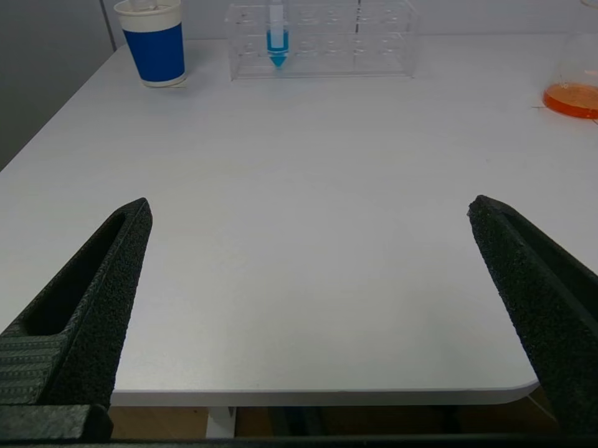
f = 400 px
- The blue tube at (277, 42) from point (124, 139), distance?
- 23.9 cm
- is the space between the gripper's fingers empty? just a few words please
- yes, nothing's held there
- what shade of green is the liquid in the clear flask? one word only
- orange
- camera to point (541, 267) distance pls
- 9.1 cm
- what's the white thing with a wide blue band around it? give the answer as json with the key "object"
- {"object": "cup"}
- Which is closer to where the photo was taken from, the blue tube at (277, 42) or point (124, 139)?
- point (124, 139)
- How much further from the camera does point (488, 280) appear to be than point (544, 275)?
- 18.4 cm
